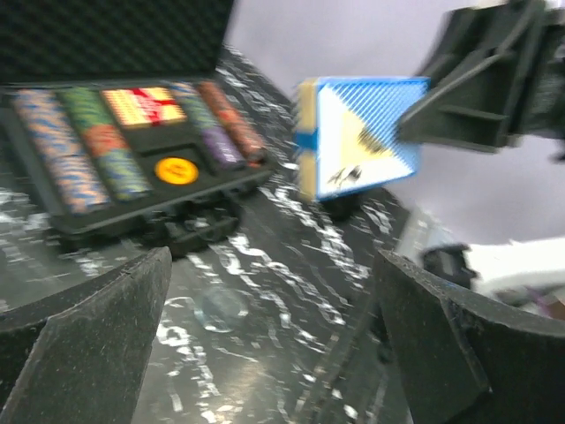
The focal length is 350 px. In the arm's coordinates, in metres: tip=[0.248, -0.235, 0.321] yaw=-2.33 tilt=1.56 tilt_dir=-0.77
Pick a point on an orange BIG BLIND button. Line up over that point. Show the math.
Orange BIG BLIND button: pixel (177, 171)
Where the gripper would land: (133, 394)
Gap right in the image ≈ -0.018 m, after correcting for the viewing angle (in raw pixels, the point is right of the landing spot)
Gap up in the image ≈ 0.273 m
Image right, in the arm's axes = (cos(yaw), sin(yaw)) = (cos(-2.33), sin(-2.33)) = (-0.688, -0.725)
Image up, in the arm's axes = (-sin(yaw), cos(yaw)) = (0.725, -0.688)
Move = gap right × image right + gap up × image up = -0.018 × (-0.688, -0.725) + 0.273 × (0.725, -0.688) = (0.210, -0.175) m
Target = tip + move = (0.248, -0.235) + (0.210, -0.175) = (0.458, -0.410) m
Length of the move = √(0.210² + (-0.175)²) = 0.273 m
Lined up to begin with (within 0.02 m)? 0.273 ≥ 0.02, so no
